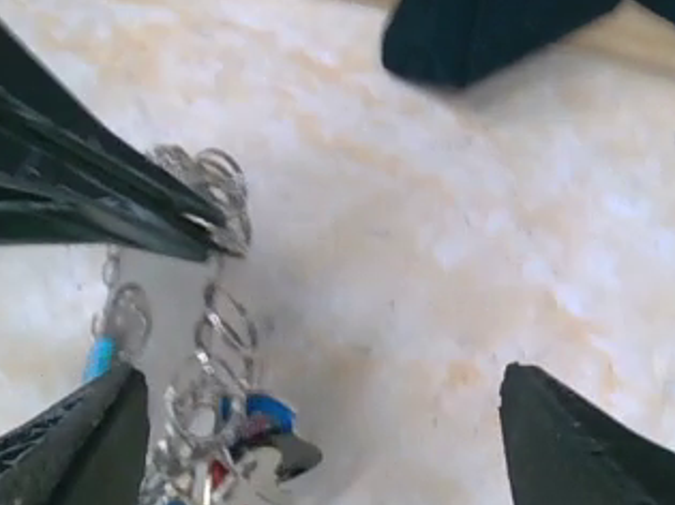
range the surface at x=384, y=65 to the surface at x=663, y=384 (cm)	18.8
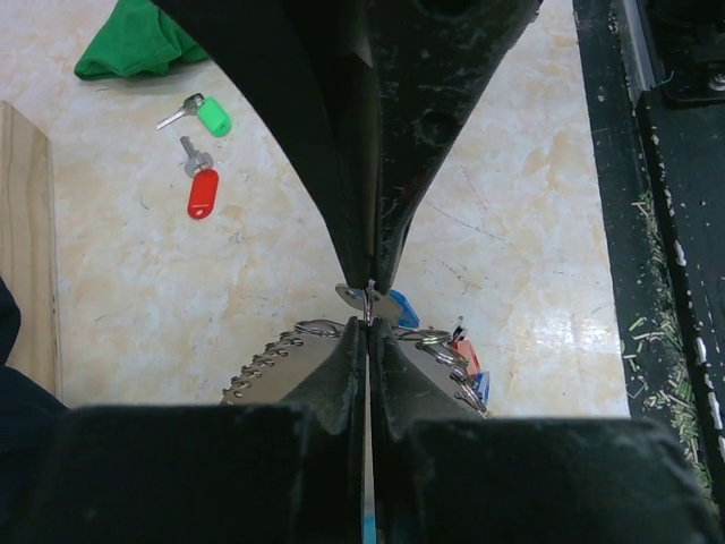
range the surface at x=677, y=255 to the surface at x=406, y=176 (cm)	26.5
